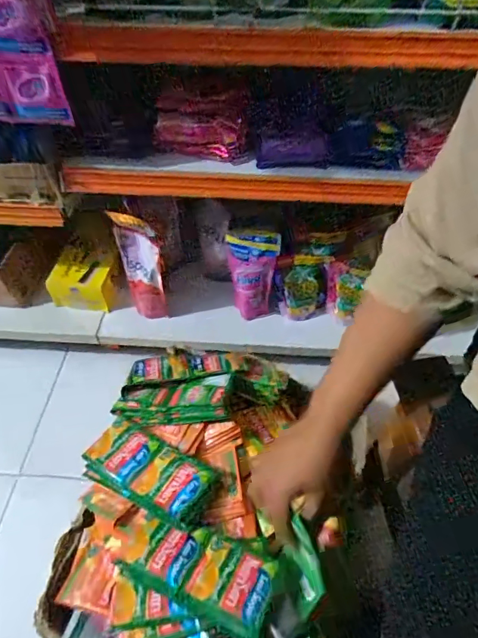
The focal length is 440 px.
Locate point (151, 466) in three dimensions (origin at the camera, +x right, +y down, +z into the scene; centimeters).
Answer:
(-10.9, 18.7, 57.0)

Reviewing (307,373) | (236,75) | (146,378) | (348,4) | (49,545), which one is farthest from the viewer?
(307,373)

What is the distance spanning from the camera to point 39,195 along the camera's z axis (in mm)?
720

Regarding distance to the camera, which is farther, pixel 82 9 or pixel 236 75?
pixel 236 75

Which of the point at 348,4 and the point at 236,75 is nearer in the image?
the point at 348,4

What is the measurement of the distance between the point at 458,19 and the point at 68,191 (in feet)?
1.944

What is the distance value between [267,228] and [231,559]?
22.17 inches

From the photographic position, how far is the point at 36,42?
53.6cm

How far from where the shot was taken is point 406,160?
0.661 meters

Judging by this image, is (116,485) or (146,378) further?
(146,378)

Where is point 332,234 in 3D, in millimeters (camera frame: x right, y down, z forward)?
(182, -163, 823)

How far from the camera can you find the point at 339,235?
821 mm

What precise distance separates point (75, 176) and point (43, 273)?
0.988 ft

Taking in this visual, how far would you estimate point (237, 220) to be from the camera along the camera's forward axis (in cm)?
84.7

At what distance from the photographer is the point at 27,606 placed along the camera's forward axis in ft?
2.452

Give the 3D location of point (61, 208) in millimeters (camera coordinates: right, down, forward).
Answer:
(-294, -185, 741)

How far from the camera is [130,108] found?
0.638 metres

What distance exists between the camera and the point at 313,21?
48.2 centimetres

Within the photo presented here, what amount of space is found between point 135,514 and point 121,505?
0.020m

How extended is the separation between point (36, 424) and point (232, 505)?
1.755ft

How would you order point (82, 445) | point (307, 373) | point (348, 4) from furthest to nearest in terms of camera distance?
1. point (307, 373)
2. point (82, 445)
3. point (348, 4)

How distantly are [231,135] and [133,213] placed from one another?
27.5cm

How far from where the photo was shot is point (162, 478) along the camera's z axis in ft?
1.820
